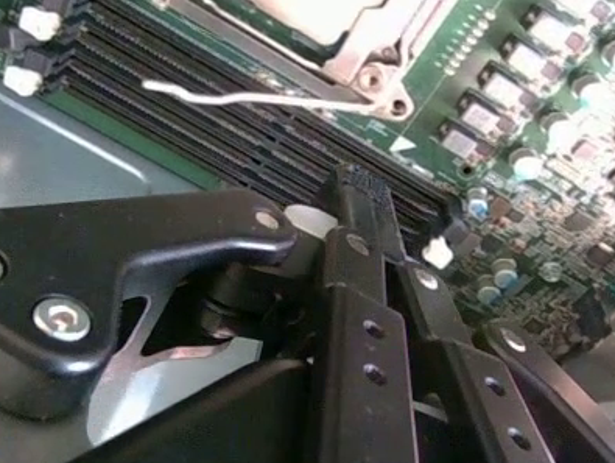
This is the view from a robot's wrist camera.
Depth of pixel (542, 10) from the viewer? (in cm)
17
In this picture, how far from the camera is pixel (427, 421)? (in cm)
9
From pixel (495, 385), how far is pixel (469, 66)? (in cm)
12
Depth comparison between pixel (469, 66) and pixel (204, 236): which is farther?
pixel (469, 66)
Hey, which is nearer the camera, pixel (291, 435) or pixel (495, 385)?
pixel (291, 435)
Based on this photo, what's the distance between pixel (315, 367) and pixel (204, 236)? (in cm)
3
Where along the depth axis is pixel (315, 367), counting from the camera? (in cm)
9
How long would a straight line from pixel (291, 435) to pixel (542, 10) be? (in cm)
15
